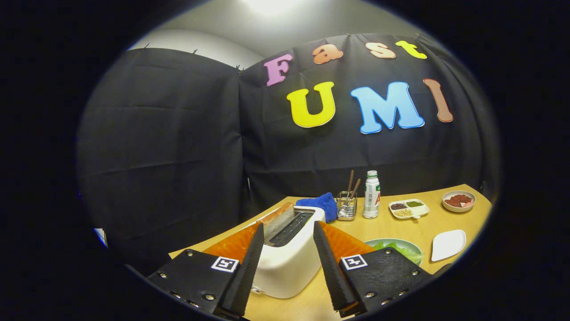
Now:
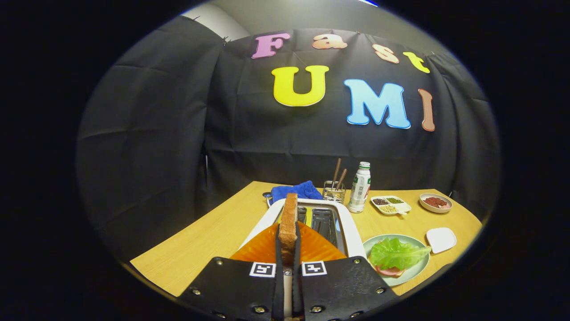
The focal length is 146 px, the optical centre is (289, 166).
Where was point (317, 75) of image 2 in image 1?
[325, 93]
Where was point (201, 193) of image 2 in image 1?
[247, 210]
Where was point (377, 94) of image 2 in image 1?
[384, 98]
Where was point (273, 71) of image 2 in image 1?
[288, 96]
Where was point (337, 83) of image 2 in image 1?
[344, 95]
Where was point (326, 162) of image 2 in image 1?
[348, 173]
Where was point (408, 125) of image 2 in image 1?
[421, 123]
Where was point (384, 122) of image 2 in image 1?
[397, 125]
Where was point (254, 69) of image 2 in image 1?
[272, 96]
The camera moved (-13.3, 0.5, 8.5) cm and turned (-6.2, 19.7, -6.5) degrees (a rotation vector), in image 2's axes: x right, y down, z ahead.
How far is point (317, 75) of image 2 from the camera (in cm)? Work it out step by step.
Same point in image 1: (325, 93)
Lens distortion: too large to triangulate
Depth by eye ≈ 61.1 cm
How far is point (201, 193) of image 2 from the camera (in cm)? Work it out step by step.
Same point in image 1: (247, 210)
Lens distortion: too large to triangulate
Depth by eye ≈ 83.3 cm
